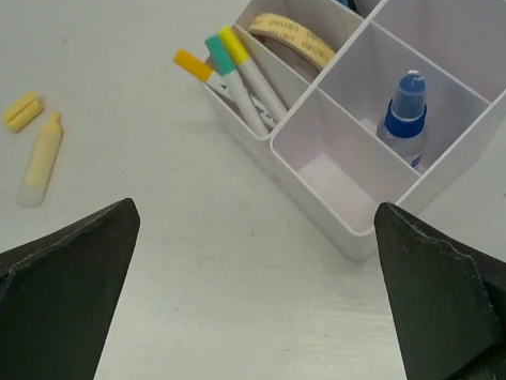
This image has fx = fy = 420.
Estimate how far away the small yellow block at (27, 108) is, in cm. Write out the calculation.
Real span ≈ 4.2 cm
Edges: (5, 125), (39, 99)
Span in the image = √((39 − 5)² + (125 − 99)²) = 43 px
Distance = focal length × real span / span in the image = 420 × 4.2 / 43 = 41.0 cm
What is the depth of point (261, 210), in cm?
34.8
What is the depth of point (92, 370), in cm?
11.5
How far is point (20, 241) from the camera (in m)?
0.37
